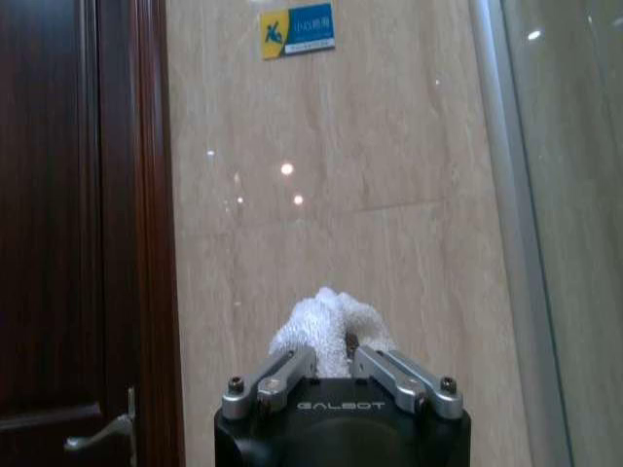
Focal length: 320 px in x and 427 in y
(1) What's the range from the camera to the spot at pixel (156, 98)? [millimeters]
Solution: 500 millimeters or so.
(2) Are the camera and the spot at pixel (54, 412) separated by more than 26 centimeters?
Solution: yes
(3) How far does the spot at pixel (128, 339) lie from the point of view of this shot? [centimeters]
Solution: Looks like 57.4 centimeters.
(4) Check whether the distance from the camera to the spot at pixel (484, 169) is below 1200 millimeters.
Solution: yes
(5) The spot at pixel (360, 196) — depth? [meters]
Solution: 0.489 meters, roughly.
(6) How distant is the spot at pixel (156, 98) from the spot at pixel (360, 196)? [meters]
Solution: roughly 0.344 meters
